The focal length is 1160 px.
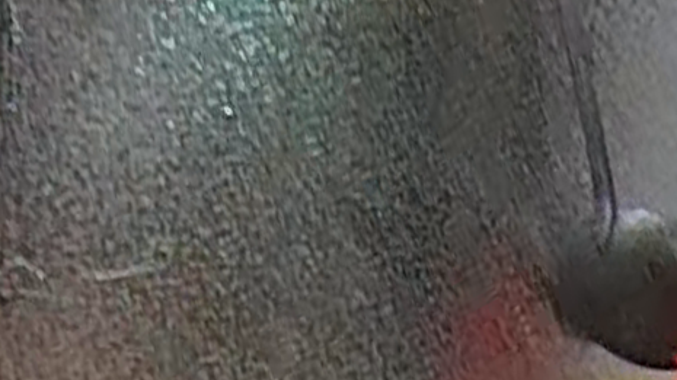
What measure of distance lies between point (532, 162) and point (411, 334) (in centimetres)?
13.8

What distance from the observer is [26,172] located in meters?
0.683

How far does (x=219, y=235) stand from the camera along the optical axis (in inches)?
27.98

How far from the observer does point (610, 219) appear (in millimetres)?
701

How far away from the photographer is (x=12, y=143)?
695 mm

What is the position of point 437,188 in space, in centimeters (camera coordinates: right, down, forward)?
(6.3, -0.1, 74.1)

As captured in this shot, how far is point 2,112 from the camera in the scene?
692 millimetres

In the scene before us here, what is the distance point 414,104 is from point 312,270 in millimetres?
123

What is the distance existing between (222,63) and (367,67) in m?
0.092

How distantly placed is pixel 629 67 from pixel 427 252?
18.1cm

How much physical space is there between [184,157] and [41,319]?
12.8 cm

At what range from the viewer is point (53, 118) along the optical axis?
2.247 feet

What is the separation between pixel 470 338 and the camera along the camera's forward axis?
754mm

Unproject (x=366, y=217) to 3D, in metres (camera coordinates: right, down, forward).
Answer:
(0.017, 0.017, 0.730)

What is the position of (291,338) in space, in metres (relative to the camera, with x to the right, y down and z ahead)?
(-0.029, 0.093, 0.730)

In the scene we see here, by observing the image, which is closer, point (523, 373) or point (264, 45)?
point (264, 45)

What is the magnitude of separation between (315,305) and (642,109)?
9.97 inches

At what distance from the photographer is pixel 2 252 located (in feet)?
2.251

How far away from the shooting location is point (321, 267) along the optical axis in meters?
0.725
